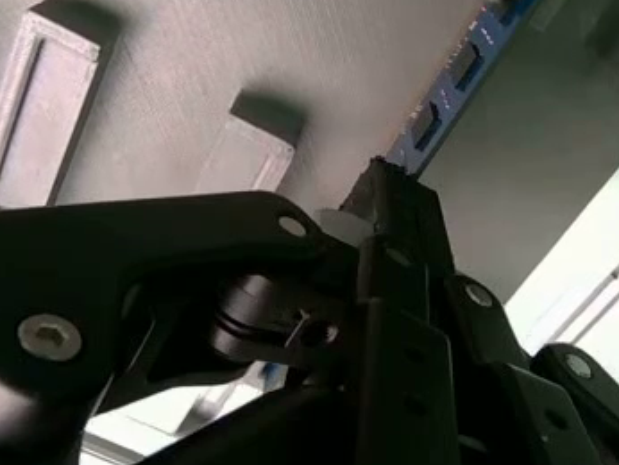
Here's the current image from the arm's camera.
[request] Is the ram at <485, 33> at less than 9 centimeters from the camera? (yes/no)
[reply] no
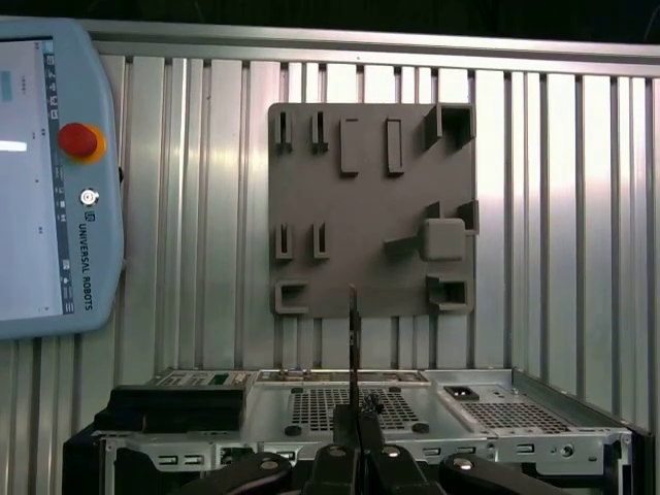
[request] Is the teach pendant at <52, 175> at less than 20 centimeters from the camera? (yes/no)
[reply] no
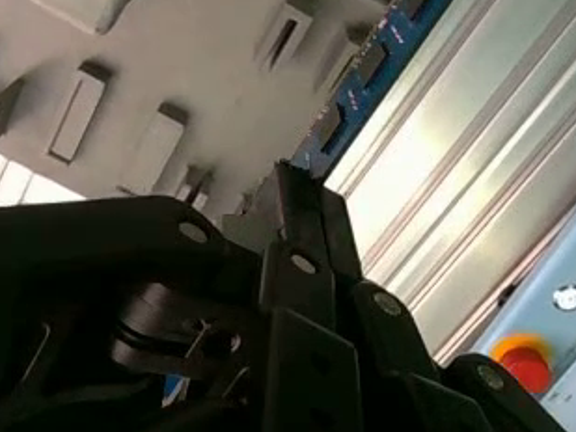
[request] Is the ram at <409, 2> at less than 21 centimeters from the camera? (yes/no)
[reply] yes
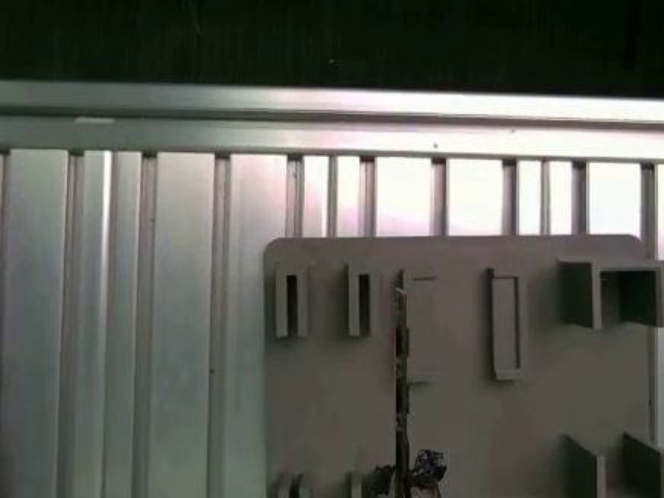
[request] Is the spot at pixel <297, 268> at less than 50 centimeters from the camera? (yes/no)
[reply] yes
